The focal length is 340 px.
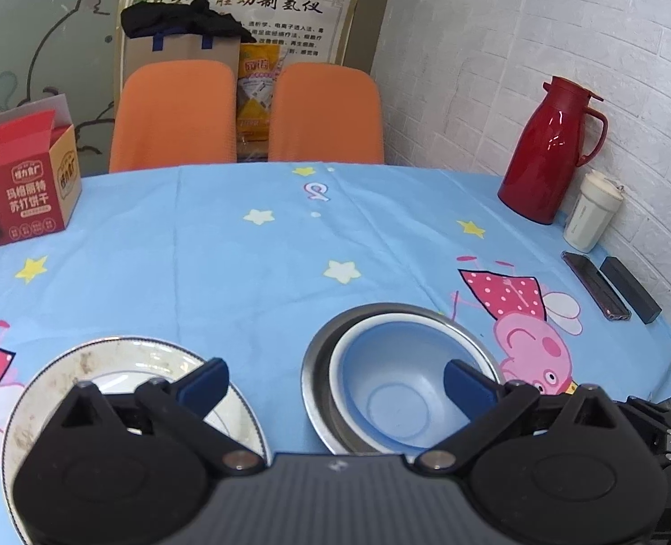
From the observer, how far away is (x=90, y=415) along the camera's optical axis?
2.73 inches

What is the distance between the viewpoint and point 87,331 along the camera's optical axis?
22.7cm

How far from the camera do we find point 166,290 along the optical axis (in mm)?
285

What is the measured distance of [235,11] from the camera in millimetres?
972

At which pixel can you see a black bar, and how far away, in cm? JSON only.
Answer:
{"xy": [630, 289], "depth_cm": 40.9}

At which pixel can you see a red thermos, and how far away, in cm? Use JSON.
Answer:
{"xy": [547, 152], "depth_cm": 50.8}

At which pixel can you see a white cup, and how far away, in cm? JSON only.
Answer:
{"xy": [592, 215], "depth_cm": 47.3}

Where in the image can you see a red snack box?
(20, 179)

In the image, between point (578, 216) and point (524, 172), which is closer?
point (578, 216)

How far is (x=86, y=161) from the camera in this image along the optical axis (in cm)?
114.7

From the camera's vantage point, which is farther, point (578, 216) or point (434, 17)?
point (434, 17)

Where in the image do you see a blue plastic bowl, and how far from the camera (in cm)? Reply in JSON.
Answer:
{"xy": [394, 382], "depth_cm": 25.3}

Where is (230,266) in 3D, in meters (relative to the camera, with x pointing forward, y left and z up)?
(0.327, 0.105, 0.006)

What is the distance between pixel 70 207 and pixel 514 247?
0.648 metres

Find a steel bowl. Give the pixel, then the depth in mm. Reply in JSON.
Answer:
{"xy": [317, 364], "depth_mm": 206}

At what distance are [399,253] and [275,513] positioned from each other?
36.7cm

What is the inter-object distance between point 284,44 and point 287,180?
3.351 feet

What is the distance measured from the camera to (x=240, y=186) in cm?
46.0

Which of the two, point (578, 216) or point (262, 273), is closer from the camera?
point (262, 273)

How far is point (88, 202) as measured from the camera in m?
0.375

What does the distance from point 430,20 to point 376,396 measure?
3.909ft

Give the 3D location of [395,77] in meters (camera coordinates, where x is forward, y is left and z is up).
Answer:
(1.136, -0.228, 0.762)

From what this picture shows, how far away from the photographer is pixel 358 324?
229mm
